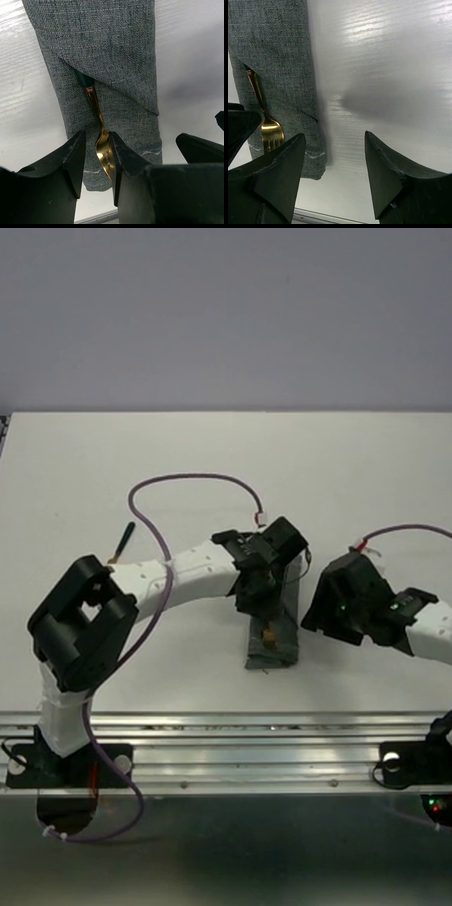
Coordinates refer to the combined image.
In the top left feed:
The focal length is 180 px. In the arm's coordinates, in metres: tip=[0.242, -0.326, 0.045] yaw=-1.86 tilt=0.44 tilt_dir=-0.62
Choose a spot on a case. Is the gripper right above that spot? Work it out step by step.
Case: at (112, 60)
Where the gripper would land: (95, 127)
Error right in the image ~ 0.013 m
Error up in the image ~ 0.058 m
Image right, in the arm's axes = (cos(yaw), sin(yaw)) = (cos(-1.86), sin(-1.86)) = (-0.285, -0.958)
Image up, in the arm's axes = (-sin(yaw), cos(yaw)) = (0.958, -0.285)
Move = error right * image right + error up * image up = 0.013 * (-0.285, -0.958) + 0.058 * (0.958, -0.285) = (0.052, -0.029) m
Target = tip + move = (0.242, -0.326) + (0.052, -0.029) = (0.294, -0.355) m
Length of the move = sqrt(0.052**2 + (-0.029)**2) = 0.060 m
Lined up (within 0.02 m)? 0.060 >= 0.02, so no
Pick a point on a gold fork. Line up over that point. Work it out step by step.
Gold fork: at (103, 144)
Where the gripper would land: (95, 127)
Error right in the image ~ 0.007 m
Error up in the image ~ -0.020 m
Image right, in the arm's axes = (cos(yaw), sin(yaw)) = (cos(-1.86), sin(-1.86)) = (-0.285, -0.958)
Image up, in the arm's axes = (-sin(yaw), cos(yaw)) = (0.958, -0.285)
Move = error right * image right + error up * image up = 0.007 * (-0.285, -0.958) + (-0.020) * (0.958, -0.285) = (-0.021, -0.001) m
Target = tip + move = (0.242, -0.326) + (-0.021, -0.001) = (0.221, -0.327) m
Length of the move = sqrt((-0.021)**2 + (-0.001)**2) = 0.021 m
Lined up before the move (within 0.02 m)? 0.021 >= 0.02, so no
